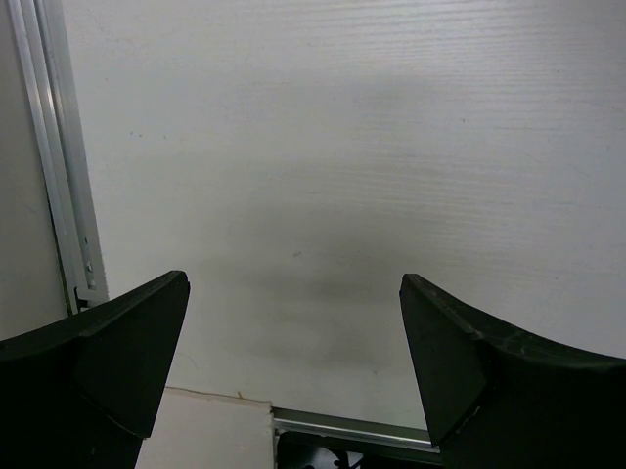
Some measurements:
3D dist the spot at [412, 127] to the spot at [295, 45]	8.2 cm.
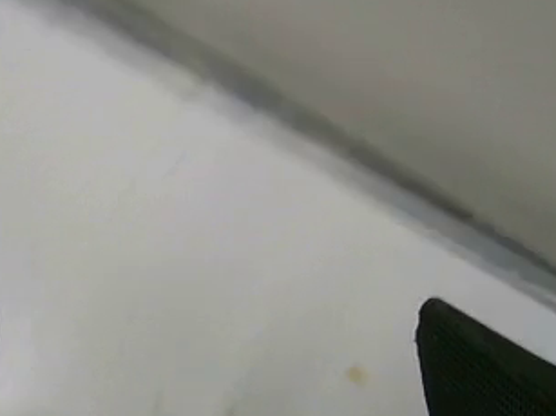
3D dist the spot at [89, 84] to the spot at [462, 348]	33.1 cm.
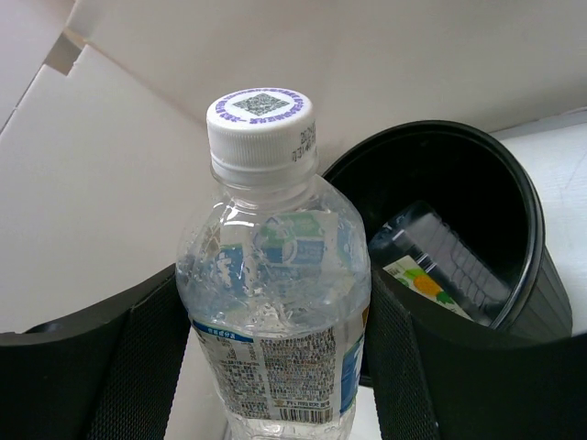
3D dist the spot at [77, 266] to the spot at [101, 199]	12.4 cm.
